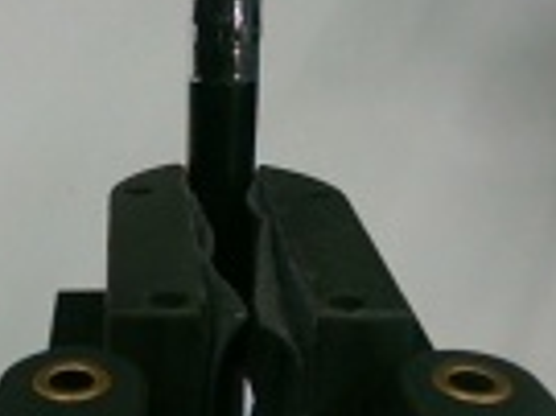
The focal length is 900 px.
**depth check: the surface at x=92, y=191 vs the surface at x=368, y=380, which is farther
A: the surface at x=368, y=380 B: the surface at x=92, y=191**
B

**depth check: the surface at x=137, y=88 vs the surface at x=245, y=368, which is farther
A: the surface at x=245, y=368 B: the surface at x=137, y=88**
B

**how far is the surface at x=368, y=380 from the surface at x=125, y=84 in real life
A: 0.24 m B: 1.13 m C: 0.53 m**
A

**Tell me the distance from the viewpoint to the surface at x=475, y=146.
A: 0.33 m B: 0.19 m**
A

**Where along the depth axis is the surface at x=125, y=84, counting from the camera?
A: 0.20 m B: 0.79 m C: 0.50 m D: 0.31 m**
D

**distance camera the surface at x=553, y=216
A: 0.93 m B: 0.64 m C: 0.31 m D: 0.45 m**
C

